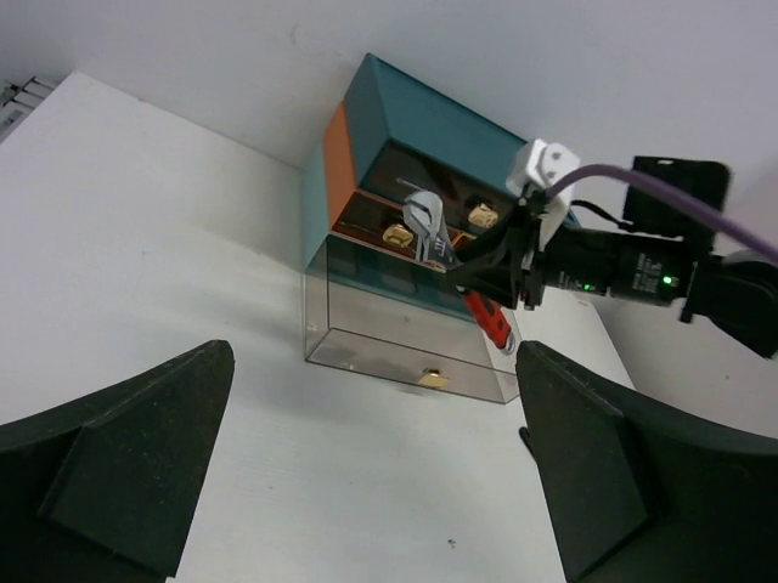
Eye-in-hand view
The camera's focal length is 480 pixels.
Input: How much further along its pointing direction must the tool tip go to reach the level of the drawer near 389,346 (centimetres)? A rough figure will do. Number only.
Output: 23
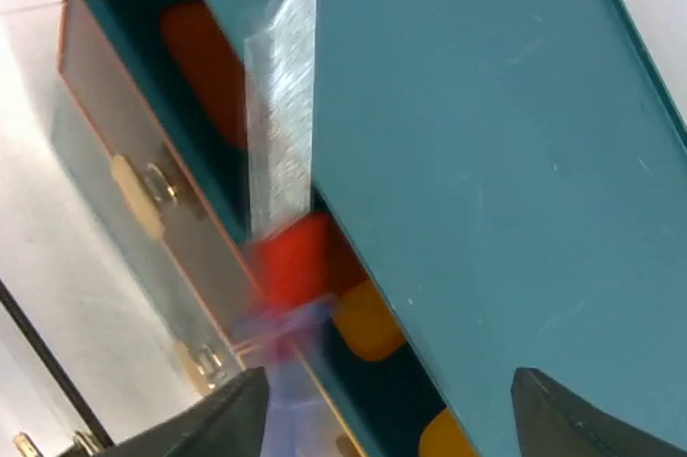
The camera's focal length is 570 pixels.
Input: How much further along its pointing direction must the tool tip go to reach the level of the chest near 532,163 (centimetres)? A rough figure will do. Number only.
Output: 11
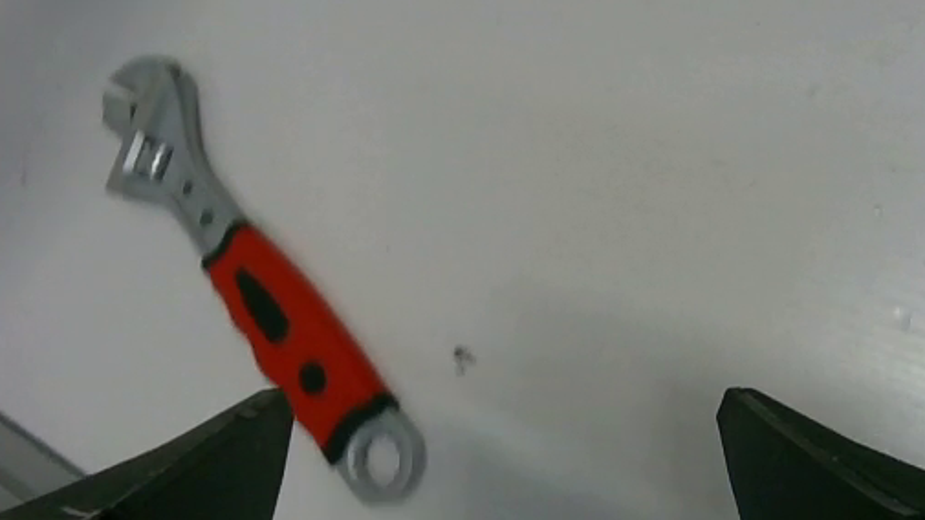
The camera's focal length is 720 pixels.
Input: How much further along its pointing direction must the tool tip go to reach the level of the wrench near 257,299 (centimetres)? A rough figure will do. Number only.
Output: 10
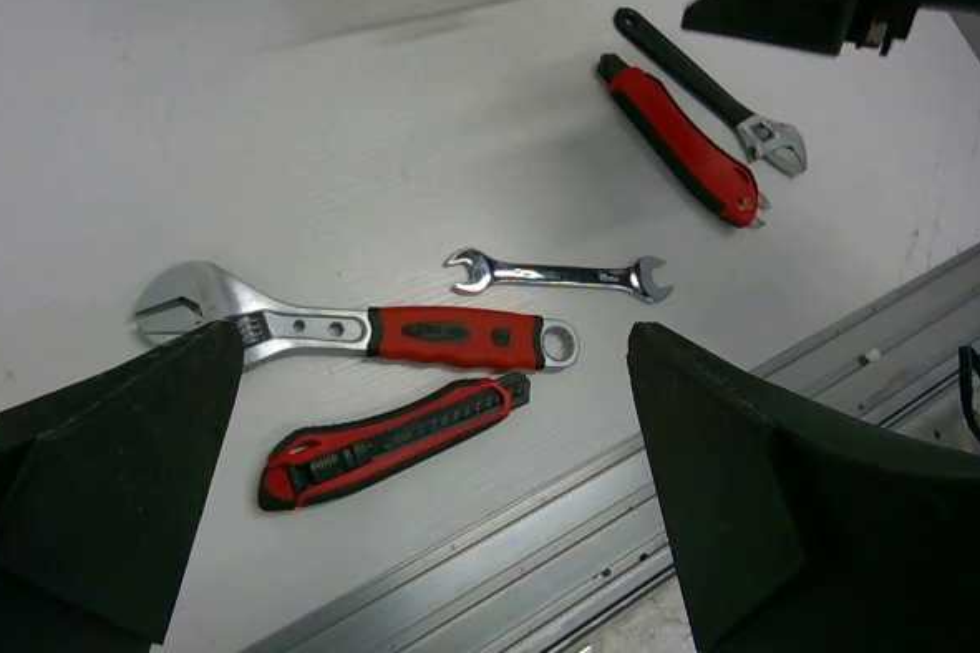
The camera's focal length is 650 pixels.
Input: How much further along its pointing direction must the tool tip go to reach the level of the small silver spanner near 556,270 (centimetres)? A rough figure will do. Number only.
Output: 18
